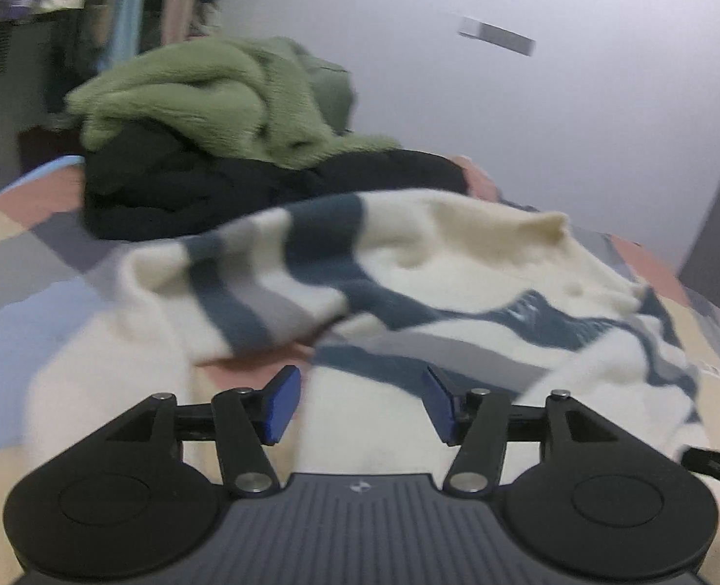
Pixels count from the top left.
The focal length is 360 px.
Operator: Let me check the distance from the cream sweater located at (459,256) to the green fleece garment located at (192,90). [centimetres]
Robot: 44.3 cm.
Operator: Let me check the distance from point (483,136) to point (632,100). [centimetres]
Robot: 88.9 cm.
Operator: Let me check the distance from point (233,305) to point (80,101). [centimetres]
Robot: 44.1 cm.
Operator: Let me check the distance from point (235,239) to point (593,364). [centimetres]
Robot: 34.4 cm.
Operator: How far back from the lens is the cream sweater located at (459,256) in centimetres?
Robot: 45.7 cm.
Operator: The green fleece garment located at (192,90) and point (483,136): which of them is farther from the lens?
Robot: Point (483,136).
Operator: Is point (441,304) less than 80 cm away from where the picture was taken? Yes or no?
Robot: Yes.
